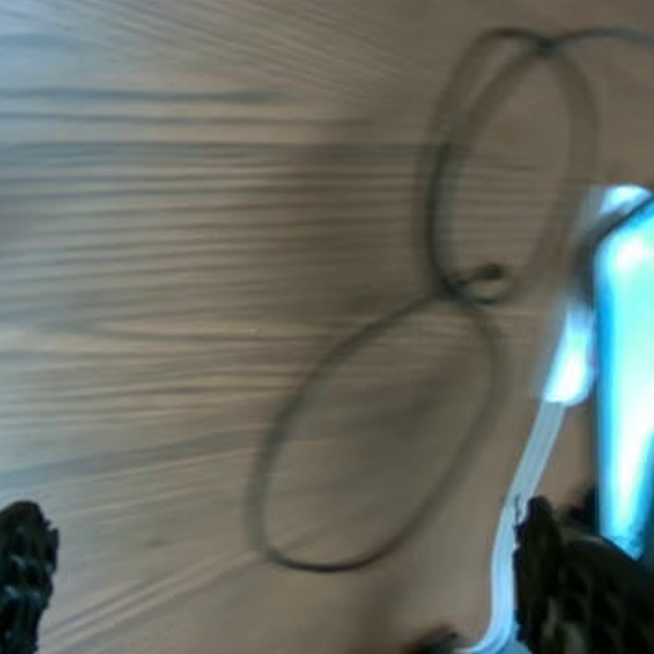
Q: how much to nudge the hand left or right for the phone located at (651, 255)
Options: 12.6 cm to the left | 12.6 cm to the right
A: 12.6 cm to the right
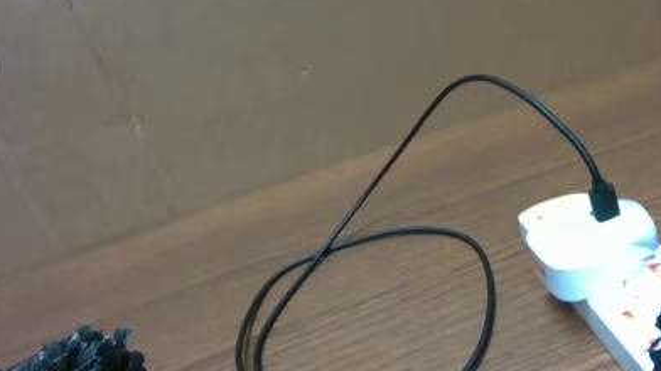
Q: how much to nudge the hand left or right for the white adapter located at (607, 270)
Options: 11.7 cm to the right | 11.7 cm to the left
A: 11.7 cm to the right
